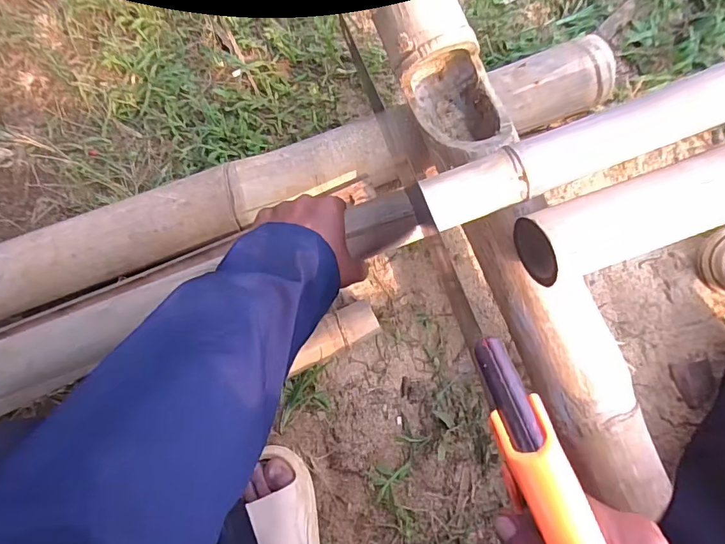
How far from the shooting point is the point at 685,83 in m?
0.42

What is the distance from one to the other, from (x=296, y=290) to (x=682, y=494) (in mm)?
431

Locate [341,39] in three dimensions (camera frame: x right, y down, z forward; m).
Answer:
(-0.030, -0.320, 0.633)

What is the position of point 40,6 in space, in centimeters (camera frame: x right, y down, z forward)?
(-44.2, -36.4, 60.8)

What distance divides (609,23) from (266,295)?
2.246 ft

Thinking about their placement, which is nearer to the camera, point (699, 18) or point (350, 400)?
point (350, 400)

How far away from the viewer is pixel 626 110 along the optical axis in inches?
17.01

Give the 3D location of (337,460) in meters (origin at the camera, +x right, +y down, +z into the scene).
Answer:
(-0.032, 0.236, 0.576)

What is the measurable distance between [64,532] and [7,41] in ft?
2.31

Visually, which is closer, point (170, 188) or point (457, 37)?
point (457, 37)

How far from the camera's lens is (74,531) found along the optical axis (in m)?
0.17

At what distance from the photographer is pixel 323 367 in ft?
1.95

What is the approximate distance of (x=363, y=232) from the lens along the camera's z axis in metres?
0.42

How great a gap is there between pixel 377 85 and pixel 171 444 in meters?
0.54

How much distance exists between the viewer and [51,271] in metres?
0.49

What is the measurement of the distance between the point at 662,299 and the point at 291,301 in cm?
52.4

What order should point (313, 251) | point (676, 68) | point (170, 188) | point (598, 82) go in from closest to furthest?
point (313, 251), point (170, 188), point (598, 82), point (676, 68)

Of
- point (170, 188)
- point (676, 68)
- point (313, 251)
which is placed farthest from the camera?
point (676, 68)

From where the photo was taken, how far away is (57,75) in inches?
23.74

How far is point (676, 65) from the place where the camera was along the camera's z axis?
0.68 meters

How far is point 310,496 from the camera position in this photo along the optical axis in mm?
550

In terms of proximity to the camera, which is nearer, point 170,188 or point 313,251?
point 313,251

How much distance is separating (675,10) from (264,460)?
860 millimetres
